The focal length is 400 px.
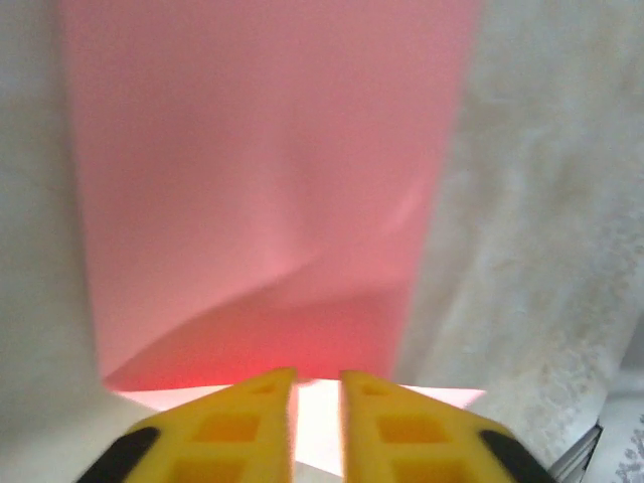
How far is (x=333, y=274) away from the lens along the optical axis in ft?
0.406

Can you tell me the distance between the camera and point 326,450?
0.151 meters

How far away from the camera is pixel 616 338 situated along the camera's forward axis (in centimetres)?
46.5

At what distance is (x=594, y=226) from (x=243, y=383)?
0.293 m

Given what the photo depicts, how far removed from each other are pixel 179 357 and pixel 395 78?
97mm

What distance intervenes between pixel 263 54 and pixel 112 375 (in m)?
0.080

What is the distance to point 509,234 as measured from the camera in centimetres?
19.5

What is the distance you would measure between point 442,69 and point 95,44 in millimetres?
101

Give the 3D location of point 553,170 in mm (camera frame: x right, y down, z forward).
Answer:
(125, -39, 206)

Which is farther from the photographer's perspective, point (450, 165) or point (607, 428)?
point (607, 428)

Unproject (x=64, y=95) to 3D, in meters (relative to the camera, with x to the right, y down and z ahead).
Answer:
(-0.043, -0.026, 0.068)

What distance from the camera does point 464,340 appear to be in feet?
0.652

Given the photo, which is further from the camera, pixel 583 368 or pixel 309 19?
pixel 583 368

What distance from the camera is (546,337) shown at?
0.940ft

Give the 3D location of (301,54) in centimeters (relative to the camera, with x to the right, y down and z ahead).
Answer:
(-0.3, -4.5, 9.4)

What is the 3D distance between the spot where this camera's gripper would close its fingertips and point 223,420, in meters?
0.028

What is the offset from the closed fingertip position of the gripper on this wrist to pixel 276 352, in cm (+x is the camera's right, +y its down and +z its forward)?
(-1.2, -0.2, 2.4)

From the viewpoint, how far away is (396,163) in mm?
127

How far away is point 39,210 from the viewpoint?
0.070m

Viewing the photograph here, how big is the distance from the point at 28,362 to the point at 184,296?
3.2 centimetres

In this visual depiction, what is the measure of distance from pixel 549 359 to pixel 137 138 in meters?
0.337

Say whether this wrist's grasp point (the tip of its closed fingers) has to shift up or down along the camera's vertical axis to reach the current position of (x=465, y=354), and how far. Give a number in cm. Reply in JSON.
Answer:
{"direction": "down", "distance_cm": 2.3}

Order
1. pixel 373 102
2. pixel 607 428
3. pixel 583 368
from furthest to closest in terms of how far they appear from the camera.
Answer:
pixel 607 428 → pixel 583 368 → pixel 373 102

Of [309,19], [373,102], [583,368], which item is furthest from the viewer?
[583,368]

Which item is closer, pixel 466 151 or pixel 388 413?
pixel 388 413

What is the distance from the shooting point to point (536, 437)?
0.358 m

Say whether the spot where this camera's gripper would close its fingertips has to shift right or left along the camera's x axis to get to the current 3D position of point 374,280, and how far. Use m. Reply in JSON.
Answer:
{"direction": "right", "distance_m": 0.020}
